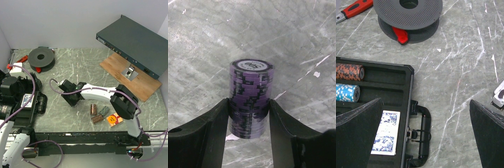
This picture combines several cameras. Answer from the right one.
[INFO] remaining fingertip advance to the open black plastic briefcase at column 389, row 75 (mm): 187
[INFO] left/right shift for the open black plastic briefcase at column 389, row 75 (mm): 108 to the left
